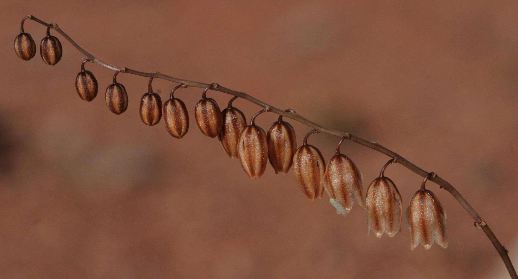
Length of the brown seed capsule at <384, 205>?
1.5 cm
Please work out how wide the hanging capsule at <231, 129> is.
0.5 cm
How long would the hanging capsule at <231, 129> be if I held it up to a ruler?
1.4 cm
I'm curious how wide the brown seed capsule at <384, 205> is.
0.7 cm
